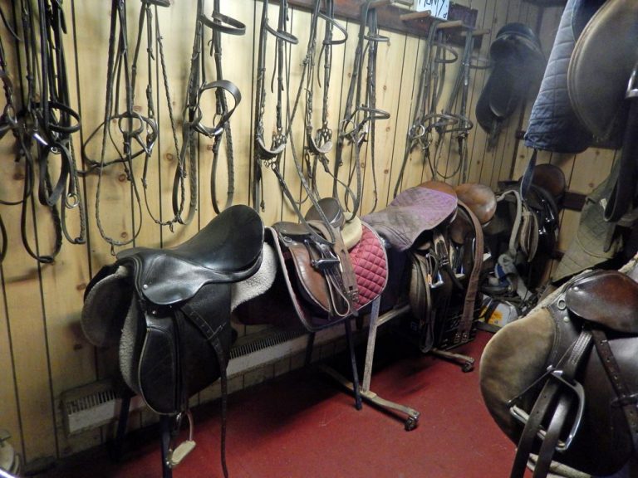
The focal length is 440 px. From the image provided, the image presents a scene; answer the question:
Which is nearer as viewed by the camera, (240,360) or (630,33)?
(630,33)

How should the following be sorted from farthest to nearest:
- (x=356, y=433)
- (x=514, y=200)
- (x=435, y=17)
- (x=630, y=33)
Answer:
1. (x=514, y=200)
2. (x=435, y=17)
3. (x=356, y=433)
4. (x=630, y=33)

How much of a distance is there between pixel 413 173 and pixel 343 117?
25.5 inches

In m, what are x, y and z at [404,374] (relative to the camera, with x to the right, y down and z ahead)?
(0.43, 0.68, 2.21)

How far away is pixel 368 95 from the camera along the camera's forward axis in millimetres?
2021

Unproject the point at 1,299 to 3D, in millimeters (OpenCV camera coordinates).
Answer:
(-944, 181, 1303)

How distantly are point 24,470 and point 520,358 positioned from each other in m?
1.58

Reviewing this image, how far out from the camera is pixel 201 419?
181 centimetres

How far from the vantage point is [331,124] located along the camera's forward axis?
6.46 ft

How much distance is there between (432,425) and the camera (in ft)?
6.06

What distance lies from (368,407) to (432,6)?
1.90 meters

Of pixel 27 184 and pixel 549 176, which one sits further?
pixel 549 176

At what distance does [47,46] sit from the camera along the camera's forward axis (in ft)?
3.79

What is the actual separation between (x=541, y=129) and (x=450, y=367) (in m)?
1.58

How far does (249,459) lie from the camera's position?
1607 millimetres

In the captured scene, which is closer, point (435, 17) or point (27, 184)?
point (27, 184)

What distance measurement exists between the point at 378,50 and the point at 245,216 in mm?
1150

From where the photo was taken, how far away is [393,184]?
7.79 ft

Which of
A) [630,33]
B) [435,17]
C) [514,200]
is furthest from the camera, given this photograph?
[514,200]

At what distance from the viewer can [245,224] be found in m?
1.34

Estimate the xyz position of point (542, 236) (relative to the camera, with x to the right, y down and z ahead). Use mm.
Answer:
(1328, -17, 2602)

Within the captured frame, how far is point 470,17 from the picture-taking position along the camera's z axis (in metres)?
2.38

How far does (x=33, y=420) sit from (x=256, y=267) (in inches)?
37.1
